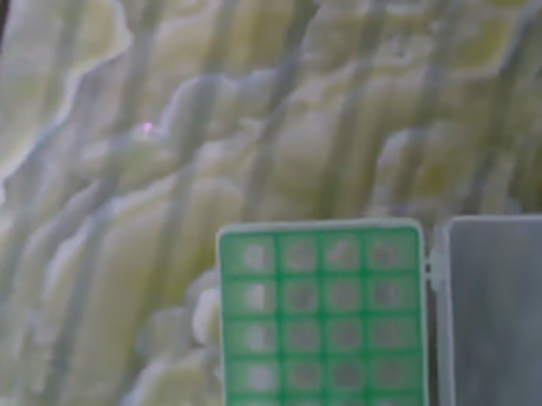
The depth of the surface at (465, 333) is 0.513 metres.
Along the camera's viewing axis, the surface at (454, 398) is 0.515 metres out.
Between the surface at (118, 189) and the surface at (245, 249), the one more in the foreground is the surface at (245, 249).
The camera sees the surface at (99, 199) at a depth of 0.526 metres.
